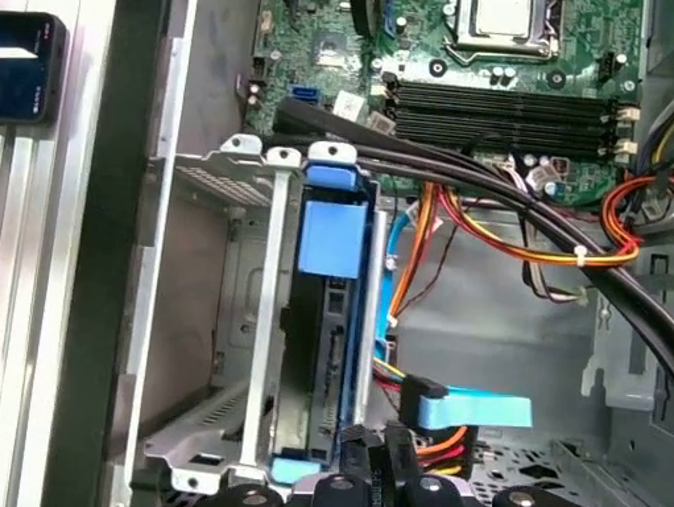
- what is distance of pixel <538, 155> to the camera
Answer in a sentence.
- Seen from the camera, pixel <538, 155> lies at a depth of 31.6 centimeters.
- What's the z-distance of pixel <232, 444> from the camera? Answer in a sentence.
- Pixel <232, 444> sits 21.7 centimeters from the camera.
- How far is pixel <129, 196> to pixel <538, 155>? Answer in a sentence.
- Pixel <129, 196> and pixel <538, 155> are 24.2 centimeters apart.
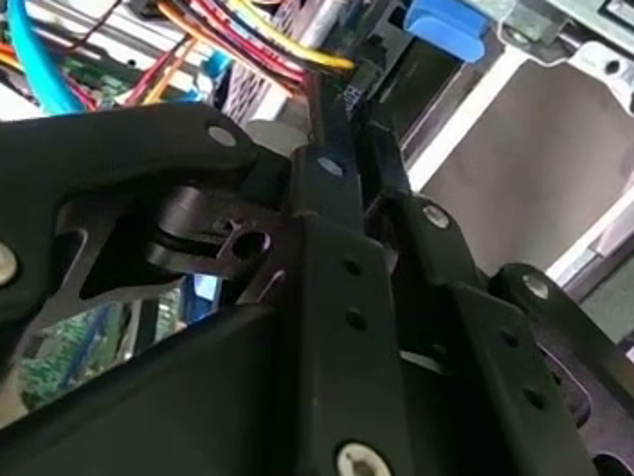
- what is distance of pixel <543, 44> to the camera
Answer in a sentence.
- Seen from the camera, pixel <543, 44> lies at a depth of 14.8 centimeters.
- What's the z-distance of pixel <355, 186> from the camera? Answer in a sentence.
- Pixel <355, 186> sits 12.0 centimeters from the camera.
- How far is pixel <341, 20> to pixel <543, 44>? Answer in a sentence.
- Pixel <341, 20> and pixel <543, 44> are 4.3 centimeters apart.
